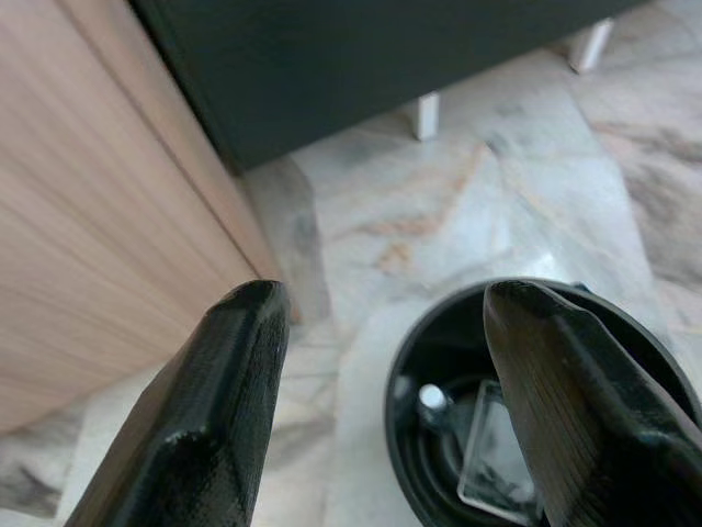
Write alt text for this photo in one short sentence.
Two dark gripper fingers hover over a marble-patterned floor and a round black container with clear items inside.

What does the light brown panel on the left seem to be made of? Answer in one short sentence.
It seems to be made of wood or a wood-look laminate.

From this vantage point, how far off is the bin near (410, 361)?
46.3 cm

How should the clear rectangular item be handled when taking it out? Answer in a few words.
Gently, gripping it by its edges.

